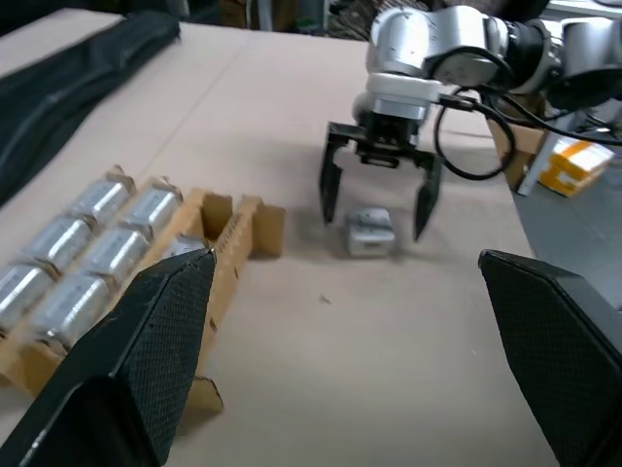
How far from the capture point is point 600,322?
0.06 metres

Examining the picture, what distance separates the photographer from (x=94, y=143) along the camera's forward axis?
1.372 feet

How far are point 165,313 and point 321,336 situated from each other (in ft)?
0.68

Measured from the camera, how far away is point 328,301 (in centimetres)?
29.0

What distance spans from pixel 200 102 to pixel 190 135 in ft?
0.27

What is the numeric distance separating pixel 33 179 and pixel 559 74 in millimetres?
492

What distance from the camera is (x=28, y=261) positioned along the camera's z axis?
241 millimetres

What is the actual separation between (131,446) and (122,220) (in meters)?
0.24

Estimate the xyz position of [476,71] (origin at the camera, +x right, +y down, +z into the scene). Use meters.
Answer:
(0.140, -0.142, 0.328)

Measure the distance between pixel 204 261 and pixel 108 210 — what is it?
0.23m

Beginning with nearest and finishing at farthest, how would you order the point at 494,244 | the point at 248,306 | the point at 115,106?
the point at 248,306 < the point at 494,244 < the point at 115,106

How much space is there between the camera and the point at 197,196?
312 millimetres

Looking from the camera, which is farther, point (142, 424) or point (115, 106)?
point (115, 106)

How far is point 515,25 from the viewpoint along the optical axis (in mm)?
332

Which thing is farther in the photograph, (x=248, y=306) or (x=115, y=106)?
(x=115, y=106)

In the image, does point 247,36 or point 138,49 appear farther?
point 247,36

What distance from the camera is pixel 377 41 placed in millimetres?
306

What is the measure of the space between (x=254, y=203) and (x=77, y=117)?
0.915 ft

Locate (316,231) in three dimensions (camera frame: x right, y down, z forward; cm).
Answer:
(0.3, -0.4, 34.2)

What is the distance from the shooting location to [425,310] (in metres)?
0.29

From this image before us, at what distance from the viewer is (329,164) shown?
0.32m

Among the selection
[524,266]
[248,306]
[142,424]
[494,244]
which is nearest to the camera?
[142,424]

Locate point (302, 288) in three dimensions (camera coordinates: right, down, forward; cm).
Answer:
(-0.8, 4.0, 29.6)
